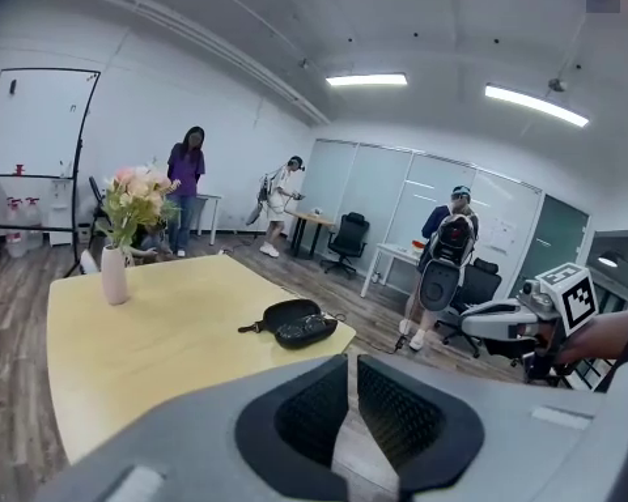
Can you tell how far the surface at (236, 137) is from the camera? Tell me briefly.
Roughly 320 centimetres from the viewpoint.
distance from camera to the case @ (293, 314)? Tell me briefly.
Estimated at 50 centimetres.
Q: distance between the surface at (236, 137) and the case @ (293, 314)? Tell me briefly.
Best guess: 370 centimetres.
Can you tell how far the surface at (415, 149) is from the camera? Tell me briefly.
I'd estimate 294 centimetres.
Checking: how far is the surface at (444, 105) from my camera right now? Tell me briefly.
Looks like 257 centimetres.
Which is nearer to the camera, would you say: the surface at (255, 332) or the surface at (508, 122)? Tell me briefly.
The closer one is the surface at (255, 332).
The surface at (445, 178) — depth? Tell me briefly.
I'd estimate 267 centimetres.
